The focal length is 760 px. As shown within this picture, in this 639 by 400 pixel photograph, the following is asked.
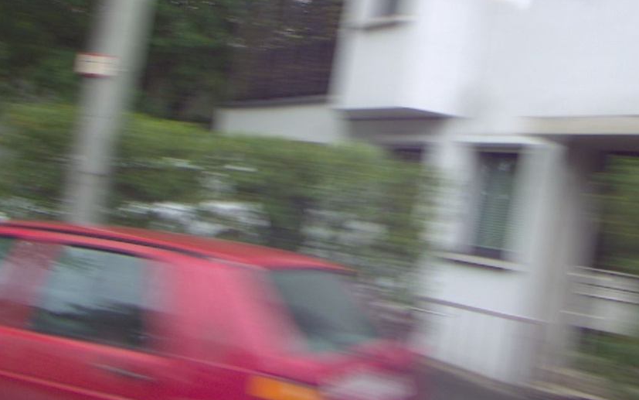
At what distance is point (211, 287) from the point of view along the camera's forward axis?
3398mm

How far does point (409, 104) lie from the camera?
32.5 ft

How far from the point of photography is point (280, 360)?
3.10 meters

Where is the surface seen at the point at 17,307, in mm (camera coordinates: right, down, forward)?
(-1437, 501, 3762)

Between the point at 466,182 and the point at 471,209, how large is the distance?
35 cm

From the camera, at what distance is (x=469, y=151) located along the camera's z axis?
966cm

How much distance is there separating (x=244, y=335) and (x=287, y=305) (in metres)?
0.24

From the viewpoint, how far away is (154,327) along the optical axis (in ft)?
14.4

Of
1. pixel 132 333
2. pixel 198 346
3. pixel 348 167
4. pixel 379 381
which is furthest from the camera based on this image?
pixel 348 167

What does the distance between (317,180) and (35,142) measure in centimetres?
312

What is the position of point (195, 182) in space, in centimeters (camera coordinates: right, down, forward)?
(-120, -16, 772)

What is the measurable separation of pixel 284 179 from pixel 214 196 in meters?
0.93

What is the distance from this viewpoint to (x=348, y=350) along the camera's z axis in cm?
352

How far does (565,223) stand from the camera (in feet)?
26.7

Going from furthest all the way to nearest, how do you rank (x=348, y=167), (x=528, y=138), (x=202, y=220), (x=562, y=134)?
1. (x=528, y=138)
2. (x=562, y=134)
3. (x=202, y=220)
4. (x=348, y=167)

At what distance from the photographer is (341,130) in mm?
11851

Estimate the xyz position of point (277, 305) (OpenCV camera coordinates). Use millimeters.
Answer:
(-181, 445, 3355)

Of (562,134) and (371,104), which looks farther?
(371,104)

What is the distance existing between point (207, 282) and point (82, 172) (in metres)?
4.40

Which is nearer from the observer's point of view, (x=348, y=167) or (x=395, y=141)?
(x=348, y=167)

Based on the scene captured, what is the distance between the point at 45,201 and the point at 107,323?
4.43 meters

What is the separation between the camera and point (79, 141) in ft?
24.8

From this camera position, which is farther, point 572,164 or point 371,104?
point 371,104
